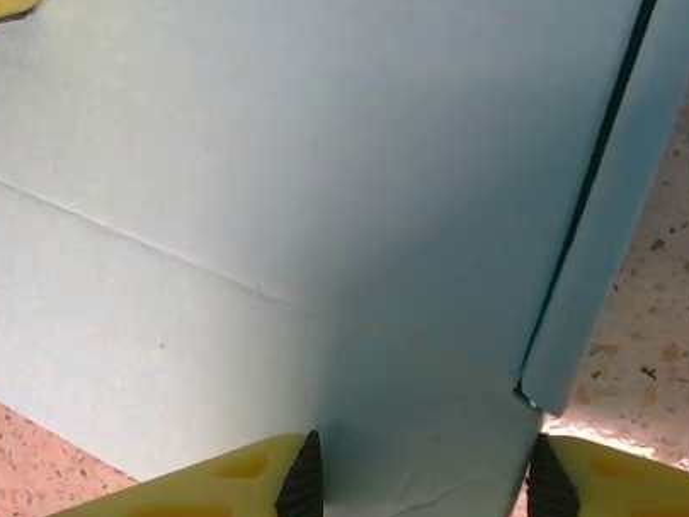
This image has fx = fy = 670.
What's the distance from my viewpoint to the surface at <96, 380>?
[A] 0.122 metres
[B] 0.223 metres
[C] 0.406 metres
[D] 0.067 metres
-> [A]
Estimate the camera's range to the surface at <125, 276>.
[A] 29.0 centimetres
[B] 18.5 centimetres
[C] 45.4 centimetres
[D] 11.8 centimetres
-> [D]
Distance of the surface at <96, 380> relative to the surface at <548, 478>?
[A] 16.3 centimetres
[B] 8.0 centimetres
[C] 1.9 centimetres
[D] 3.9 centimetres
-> [B]
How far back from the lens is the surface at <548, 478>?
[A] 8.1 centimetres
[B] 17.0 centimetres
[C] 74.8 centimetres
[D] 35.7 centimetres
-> [A]
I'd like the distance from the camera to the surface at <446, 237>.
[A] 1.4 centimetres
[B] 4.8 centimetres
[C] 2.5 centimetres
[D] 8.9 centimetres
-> [D]
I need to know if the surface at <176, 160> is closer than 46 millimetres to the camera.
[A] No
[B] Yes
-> [A]
